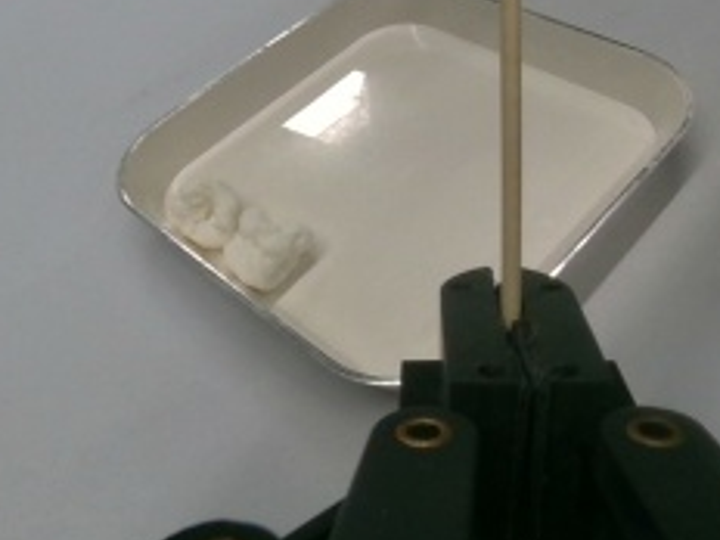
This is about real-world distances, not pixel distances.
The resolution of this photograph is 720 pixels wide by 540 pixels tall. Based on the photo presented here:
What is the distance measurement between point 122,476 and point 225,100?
0.139 meters

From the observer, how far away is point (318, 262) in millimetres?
214

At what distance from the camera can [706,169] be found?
0.681ft

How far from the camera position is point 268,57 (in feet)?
0.862

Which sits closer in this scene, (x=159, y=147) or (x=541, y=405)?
(x=541, y=405)

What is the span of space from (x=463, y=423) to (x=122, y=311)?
17.1 cm

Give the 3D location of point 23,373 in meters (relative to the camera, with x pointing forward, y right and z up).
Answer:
(0.213, -0.100, -0.031)

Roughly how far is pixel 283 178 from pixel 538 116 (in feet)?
0.303

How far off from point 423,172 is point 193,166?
0.281ft

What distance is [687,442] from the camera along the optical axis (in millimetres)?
66

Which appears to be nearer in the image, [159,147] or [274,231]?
[274,231]

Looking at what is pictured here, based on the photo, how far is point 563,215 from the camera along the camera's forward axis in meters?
0.206

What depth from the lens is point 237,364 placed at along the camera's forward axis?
0.651 feet

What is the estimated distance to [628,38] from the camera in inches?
10.08

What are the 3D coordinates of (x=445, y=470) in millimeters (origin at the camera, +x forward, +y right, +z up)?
(66, 8, -20)

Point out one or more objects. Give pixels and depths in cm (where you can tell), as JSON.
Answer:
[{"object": "thin wooden stick", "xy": [510, 100]}, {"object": "white square tray", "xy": [640, 85], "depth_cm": 22.3}]

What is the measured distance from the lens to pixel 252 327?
0.675 ft

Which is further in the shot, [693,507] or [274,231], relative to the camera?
[274,231]
